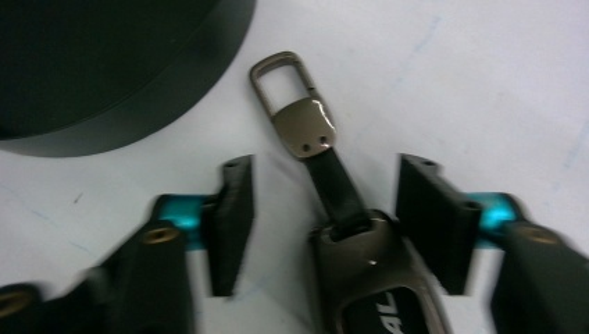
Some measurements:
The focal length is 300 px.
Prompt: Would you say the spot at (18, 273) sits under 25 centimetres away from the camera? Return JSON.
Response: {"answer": true}

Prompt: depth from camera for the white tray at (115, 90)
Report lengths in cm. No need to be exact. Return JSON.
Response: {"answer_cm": null}

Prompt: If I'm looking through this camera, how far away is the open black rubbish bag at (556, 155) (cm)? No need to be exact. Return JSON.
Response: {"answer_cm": null}

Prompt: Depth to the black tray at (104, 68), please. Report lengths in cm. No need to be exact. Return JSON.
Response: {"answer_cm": 12}

